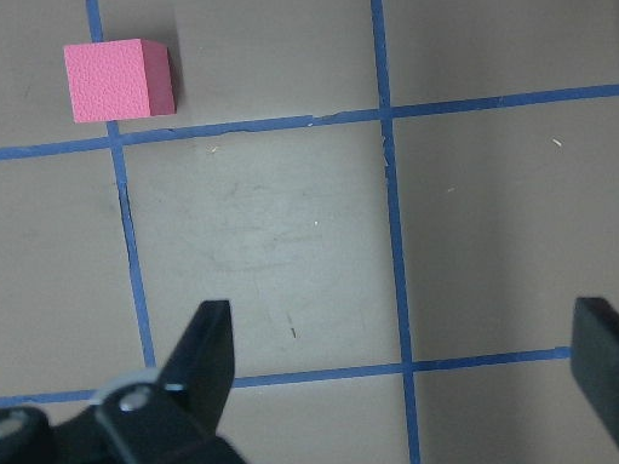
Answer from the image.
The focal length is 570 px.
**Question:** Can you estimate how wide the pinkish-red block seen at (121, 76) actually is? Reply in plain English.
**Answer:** roughly 77 millimetres

